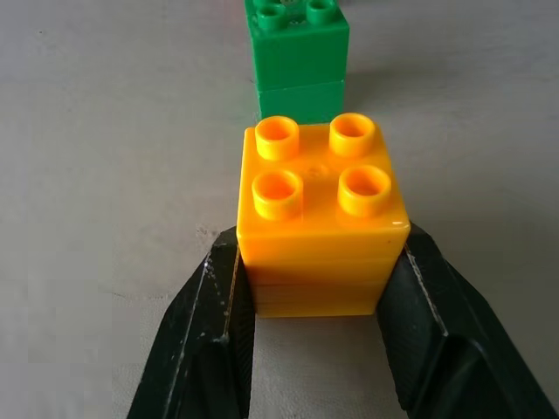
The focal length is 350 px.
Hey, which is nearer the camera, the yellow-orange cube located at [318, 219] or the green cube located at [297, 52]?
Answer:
the yellow-orange cube
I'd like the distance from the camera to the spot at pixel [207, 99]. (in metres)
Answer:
about 0.140 m
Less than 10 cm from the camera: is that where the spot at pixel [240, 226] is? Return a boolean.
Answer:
true
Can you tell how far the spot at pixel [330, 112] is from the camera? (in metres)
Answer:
about 0.135 m
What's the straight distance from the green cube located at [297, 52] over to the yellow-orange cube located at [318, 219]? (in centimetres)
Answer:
about 7.2 cm
